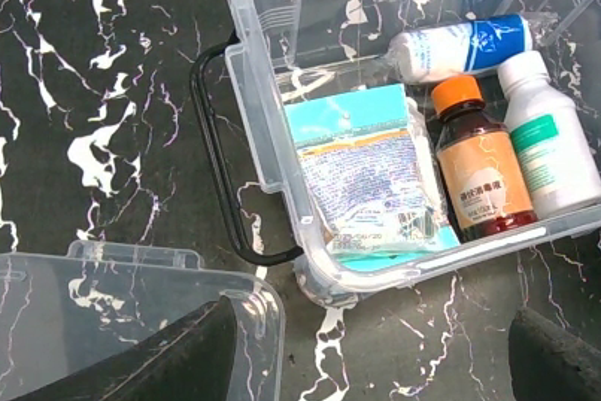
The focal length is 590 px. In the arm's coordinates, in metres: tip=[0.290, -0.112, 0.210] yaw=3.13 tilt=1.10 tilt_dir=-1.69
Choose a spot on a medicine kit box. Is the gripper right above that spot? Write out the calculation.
Medicine kit box: pixel (255, 79)
Going straight down, the gripper lands at: (305, 350)
Offset right in the image ~ -0.033 m
Offset up in the image ~ 0.104 m
Image right, in the arm's axes = (cos(yaw), sin(yaw)) = (cos(3.13), sin(3.13)) = (-1.000, 0.012)
Image up, in the arm's axes = (-sin(yaw), cos(yaw)) = (-0.012, -1.000)
Move = offset right * image right + offset up * image up = -0.033 * (-1.000, 0.012) + 0.104 * (-0.012, -1.000) = (0.032, -0.104) m
Goal = tip + move = (0.290, -0.112) + (0.032, -0.104) = (0.322, -0.216) m
Length of the move = sqrt(0.032**2 + (-0.104)**2) = 0.109 m
Lined up (within 0.02 m)? 0.109 >= 0.02, so no
